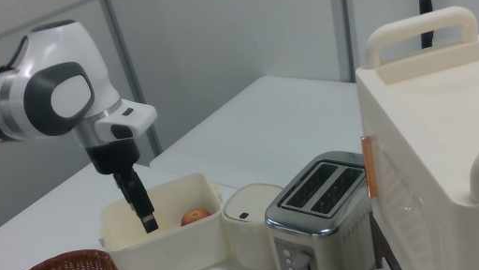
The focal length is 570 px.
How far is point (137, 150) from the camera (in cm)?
89.7
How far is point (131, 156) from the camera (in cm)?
88.3
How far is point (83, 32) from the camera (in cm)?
79.5
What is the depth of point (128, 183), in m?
0.873
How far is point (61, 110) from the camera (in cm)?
74.1
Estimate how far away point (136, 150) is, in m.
0.894
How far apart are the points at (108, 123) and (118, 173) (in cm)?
9.1
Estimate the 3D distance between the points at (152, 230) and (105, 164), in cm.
13.2
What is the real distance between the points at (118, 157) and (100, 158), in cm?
2.7
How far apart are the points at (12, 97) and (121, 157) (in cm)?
19.4
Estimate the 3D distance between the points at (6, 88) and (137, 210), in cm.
26.0
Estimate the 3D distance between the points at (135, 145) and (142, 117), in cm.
7.9
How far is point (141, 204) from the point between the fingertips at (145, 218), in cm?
4.4
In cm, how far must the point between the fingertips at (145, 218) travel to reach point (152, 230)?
5.6
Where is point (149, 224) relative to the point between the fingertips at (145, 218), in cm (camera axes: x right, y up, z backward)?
1.6, -0.5, 5.7
